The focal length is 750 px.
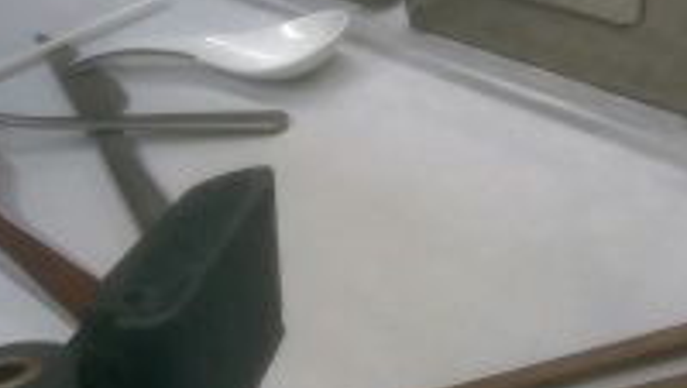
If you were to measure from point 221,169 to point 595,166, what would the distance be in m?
0.138

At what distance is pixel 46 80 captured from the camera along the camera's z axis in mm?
361

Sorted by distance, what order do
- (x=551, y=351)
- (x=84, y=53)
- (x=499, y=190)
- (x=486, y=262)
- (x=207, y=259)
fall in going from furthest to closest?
(x=84, y=53)
(x=499, y=190)
(x=486, y=262)
(x=551, y=351)
(x=207, y=259)

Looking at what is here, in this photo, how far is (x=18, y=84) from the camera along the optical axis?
1.191ft

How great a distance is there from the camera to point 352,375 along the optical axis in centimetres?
21.1

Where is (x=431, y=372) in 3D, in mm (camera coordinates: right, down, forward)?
(25, 49, 206)

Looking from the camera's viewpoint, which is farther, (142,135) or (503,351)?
(142,135)

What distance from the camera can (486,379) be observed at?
198mm

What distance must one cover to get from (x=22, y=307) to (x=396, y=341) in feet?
0.413

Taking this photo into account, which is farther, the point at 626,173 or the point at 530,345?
the point at 626,173

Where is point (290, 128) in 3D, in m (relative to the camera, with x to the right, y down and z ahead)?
(-0.020, -0.026, 0.297)

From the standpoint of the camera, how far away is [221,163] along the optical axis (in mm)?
290

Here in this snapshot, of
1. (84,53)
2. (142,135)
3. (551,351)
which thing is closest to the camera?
(551,351)

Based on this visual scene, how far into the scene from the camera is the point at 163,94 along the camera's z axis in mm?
333

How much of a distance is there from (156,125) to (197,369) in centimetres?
24.6

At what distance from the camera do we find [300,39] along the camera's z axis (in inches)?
12.50

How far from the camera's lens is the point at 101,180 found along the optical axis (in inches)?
11.73

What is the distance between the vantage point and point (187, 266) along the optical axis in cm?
7.6

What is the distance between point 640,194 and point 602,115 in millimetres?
43

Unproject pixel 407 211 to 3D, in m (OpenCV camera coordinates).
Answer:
(0.022, 0.006, 0.252)

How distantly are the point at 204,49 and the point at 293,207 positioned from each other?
0.103 m

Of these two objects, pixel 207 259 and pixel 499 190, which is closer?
pixel 207 259

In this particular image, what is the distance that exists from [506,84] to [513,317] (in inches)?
4.45
